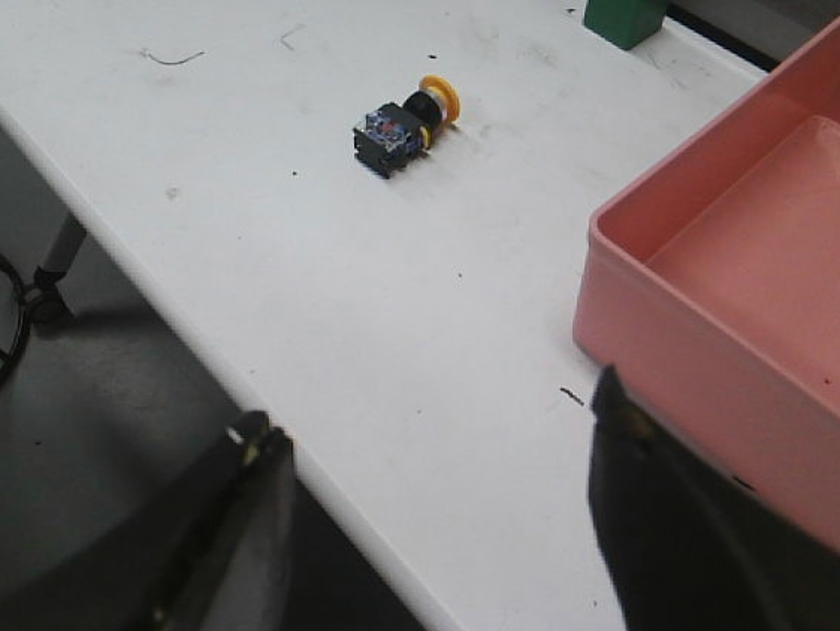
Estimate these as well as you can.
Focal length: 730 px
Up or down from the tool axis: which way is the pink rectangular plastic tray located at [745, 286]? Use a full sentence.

In the gripper's frame, pointing straight at the pink rectangular plastic tray located at [745, 286] requires the gripper to move down.

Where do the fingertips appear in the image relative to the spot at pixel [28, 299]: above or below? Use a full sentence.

The fingertips appear below the spot at pixel [28, 299] in the image.

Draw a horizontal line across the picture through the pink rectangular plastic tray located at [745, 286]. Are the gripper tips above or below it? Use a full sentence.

The gripper tips appear below the pink rectangular plastic tray located at [745, 286] in the picture.

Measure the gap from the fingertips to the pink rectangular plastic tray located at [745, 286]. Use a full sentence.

Distance from the claw tips to the pink rectangular plastic tray located at [745, 286] is estimated at 395 millimeters.

